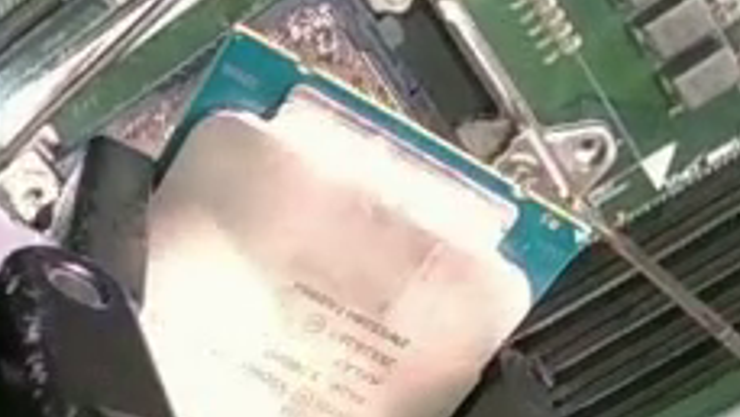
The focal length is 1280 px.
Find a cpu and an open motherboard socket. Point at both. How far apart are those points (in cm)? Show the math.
Cpu: at (321, 305), depth ≈ 14.2 cm
Open motherboard socket: at (321, 24), depth ≈ 21.4 cm
Difference across the image ≈ 5.1 cm
Depth difference = 21.4 − 14.2 = 7.2 cm
Distance = √(difference across the image² + depth difference²) = √(5.1² + 7.2²) = 8.8 cm
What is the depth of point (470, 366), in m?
0.146
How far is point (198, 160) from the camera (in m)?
0.135
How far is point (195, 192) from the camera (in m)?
0.137
